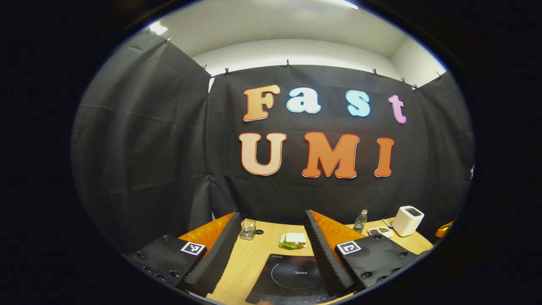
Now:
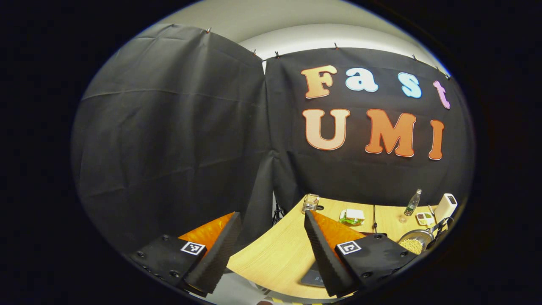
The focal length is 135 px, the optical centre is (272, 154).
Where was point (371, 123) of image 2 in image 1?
[309, 147]
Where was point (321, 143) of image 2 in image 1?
[256, 169]
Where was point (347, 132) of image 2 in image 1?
[283, 157]
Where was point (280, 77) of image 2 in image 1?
[223, 96]
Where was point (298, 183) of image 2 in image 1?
[239, 207]
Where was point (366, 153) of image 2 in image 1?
[303, 178]
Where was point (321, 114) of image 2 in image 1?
[257, 138]
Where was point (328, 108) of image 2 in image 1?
[265, 131]
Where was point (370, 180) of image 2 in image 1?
[312, 203]
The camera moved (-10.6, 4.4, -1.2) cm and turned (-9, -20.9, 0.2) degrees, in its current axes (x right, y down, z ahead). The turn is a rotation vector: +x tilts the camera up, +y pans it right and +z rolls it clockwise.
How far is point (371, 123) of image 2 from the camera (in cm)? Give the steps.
Match in image 1: (309, 147)
Lens distortion: too large to triangulate
Depth by eye ≈ 59.1 cm
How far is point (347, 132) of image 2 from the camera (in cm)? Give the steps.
Match in image 1: (283, 157)
Lens distortion: too large to triangulate
Depth by eye ≈ 69.0 cm
